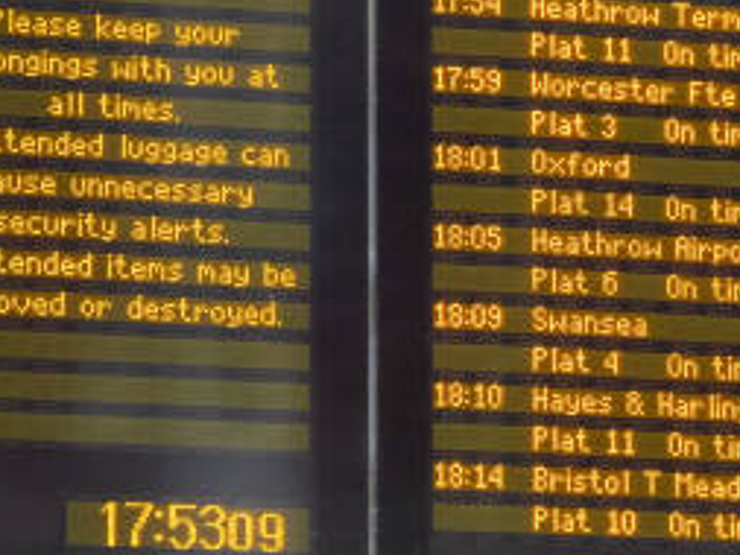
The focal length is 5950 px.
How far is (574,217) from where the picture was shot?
413 inches

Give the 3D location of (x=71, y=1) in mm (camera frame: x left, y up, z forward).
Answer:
(524, 486, 10475)

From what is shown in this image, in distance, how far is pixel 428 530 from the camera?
33.2ft

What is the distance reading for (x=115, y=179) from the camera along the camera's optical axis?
10.3 meters

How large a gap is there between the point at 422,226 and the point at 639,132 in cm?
49

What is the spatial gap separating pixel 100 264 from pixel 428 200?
631 mm

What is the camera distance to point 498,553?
1012 cm

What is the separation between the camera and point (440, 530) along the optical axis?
1013 centimetres

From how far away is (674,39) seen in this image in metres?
10.8

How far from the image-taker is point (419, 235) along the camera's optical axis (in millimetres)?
10401

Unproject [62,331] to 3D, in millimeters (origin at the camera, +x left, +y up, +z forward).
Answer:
(520, -92, 10103)

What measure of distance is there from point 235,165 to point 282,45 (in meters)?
0.28

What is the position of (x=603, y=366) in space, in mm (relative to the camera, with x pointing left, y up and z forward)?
(-407, -155, 10349)

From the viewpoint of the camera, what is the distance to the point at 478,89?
10.6m

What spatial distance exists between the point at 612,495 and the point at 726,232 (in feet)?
2.03

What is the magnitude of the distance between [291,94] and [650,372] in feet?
2.62

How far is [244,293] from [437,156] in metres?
0.50

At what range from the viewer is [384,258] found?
1035cm
